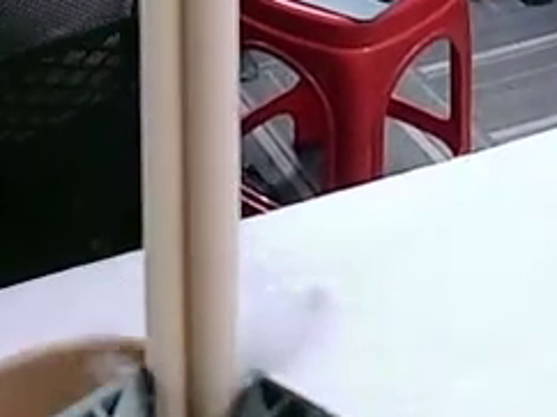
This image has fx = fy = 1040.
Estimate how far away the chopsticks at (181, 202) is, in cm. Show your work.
True size ≈ 1.2 cm
Endpoints: (143, 203), (237, 202)
Apparent size = √((237 − 143)² + (203 − 202)²) = 94 px
Distance from the camera = focal length × true size / apparent size = 1040 × 1.2 / 94 = 13.3 cm
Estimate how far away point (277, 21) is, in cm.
126.3
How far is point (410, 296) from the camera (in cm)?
43.7
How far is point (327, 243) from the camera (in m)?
0.46
